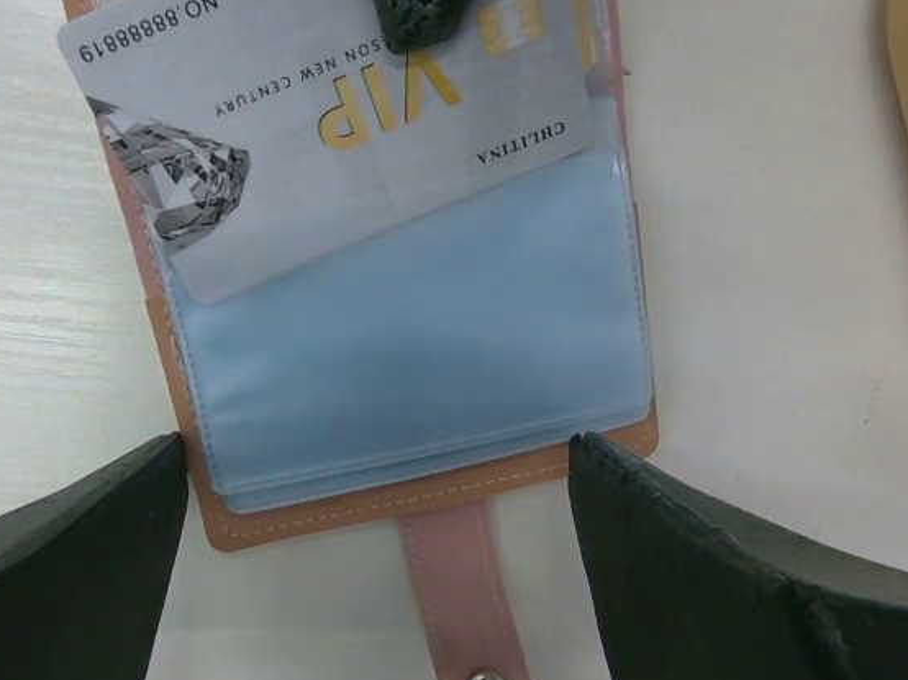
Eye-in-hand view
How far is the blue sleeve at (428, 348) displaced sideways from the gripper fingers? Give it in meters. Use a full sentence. Measured sideways from the fingers, the position of the blue sleeve at (428, 348) is 0.011 meters right.
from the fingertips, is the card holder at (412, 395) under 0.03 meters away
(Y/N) Y
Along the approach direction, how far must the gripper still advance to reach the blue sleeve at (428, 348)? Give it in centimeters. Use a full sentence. Projected onto the approach axis, the distance from the fingertips to the blue sleeve at (428, 348) comes to 1.3 centimeters.
